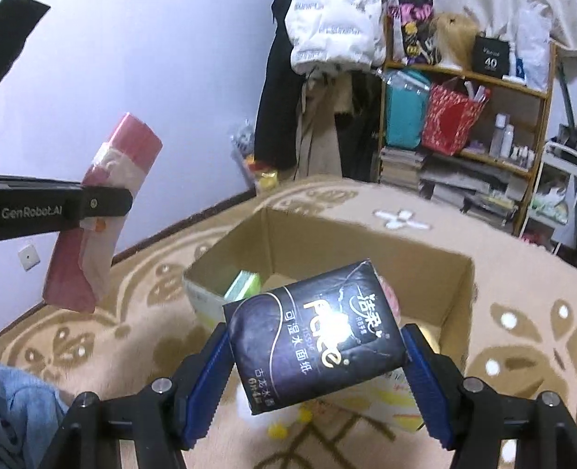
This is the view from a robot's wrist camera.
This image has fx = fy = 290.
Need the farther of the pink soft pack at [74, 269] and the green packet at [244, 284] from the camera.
The green packet
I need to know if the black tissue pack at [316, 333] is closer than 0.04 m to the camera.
Nope
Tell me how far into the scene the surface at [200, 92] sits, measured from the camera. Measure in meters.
1.108 m
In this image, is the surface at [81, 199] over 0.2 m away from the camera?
Nope
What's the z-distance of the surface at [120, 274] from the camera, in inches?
17.3 in
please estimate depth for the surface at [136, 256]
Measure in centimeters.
48.8 cm
